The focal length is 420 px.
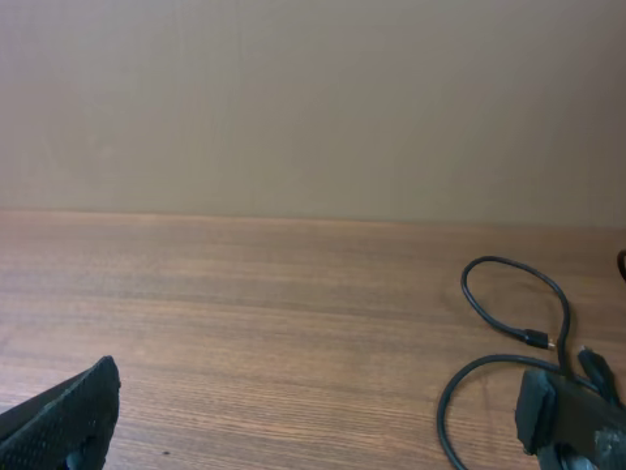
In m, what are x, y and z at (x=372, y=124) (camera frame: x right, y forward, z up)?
(0.082, 0.577, 0.151)

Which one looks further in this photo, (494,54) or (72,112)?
(72,112)

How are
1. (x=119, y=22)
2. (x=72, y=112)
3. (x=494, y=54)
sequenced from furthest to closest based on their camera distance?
(x=72, y=112)
(x=119, y=22)
(x=494, y=54)

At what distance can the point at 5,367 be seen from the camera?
0.381 metres

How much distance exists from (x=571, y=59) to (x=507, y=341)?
0.362m

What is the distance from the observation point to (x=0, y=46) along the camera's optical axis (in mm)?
616

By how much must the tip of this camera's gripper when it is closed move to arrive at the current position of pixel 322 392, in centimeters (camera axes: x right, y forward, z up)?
(0.6, 24.5, -9.2)

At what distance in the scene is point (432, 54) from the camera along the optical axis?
0.527 meters

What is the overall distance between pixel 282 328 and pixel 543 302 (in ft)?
0.891

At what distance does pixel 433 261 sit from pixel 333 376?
0.743ft

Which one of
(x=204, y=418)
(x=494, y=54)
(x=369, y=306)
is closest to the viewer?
(x=204, y=418)

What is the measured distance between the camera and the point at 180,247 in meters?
0.582

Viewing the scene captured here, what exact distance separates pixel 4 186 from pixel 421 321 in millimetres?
719

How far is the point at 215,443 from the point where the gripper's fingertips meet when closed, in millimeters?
246

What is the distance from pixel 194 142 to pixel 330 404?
1.464 ft

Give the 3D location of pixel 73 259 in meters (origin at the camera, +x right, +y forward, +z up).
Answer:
(-0.315, 0.563, -0.032)

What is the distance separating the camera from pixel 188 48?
57.5cm

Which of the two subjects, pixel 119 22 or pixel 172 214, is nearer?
pixel 119 22

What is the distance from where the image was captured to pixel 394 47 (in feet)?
1.742

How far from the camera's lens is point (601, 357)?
13.55 inches

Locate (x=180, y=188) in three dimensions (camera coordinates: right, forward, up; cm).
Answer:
(-20.7, 67.0, 7.3)

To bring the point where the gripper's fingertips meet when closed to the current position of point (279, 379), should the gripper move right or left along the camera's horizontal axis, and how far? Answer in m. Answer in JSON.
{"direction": "left", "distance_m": 0.030}

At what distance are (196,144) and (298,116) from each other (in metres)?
0.161

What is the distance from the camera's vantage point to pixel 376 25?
524 mm

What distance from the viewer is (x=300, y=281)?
489 mm

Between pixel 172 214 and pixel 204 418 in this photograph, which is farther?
pixel 172 214

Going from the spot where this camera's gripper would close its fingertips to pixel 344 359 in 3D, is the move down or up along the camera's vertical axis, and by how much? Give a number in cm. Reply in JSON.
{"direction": "down", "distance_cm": 7.5}
